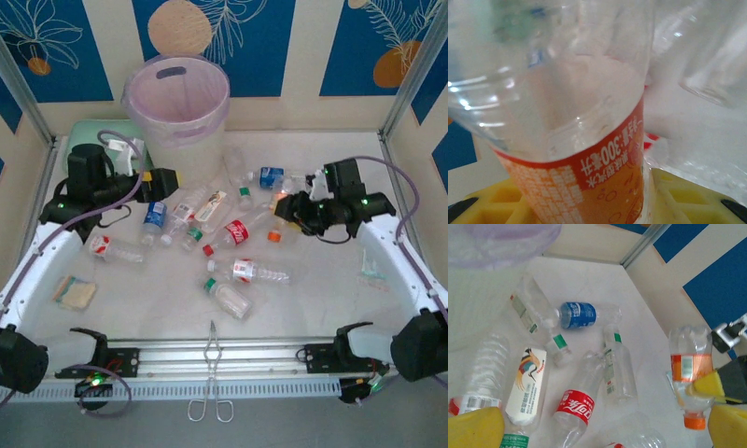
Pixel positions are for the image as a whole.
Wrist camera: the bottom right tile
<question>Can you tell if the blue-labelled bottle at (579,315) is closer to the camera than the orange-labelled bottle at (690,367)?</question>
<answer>No.</answer>
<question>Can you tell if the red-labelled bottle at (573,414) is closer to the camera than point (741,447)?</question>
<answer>No.</answer>
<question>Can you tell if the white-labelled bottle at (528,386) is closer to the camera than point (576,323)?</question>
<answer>Yes.</answer>
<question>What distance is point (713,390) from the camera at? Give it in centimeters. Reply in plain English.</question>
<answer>The camera sees point (713,390) at a depth of 28.0 cm.</answer>
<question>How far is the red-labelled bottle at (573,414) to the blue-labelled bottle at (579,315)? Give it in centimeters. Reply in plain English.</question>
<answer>The red-labelled bottle at (573,414) and the blue-labelled bottle at (579,315) are 22.2 cm apart.</answer>
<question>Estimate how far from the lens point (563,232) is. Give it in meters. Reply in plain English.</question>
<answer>Along the camera's viewing axis, point (563,232) is 0.598 m out.</answer>
